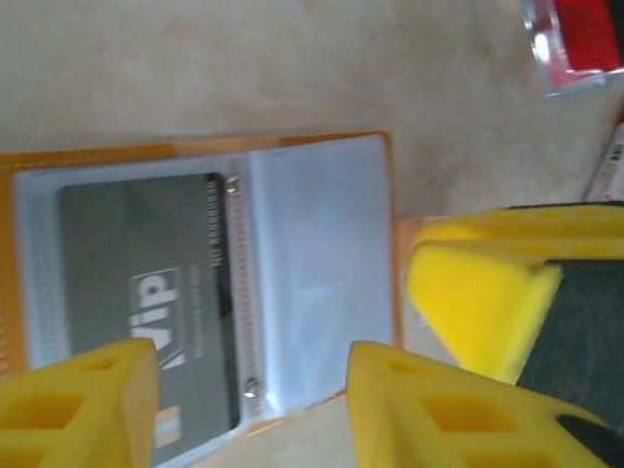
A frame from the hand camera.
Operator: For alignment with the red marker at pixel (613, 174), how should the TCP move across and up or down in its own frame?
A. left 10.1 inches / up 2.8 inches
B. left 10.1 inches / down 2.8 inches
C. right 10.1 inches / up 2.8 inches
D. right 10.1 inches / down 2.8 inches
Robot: D.
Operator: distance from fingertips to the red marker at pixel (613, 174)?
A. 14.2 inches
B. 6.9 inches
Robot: A.
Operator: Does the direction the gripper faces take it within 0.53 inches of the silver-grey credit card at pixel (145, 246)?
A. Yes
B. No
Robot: B.
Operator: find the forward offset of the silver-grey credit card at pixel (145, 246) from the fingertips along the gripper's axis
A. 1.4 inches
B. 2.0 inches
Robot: B.
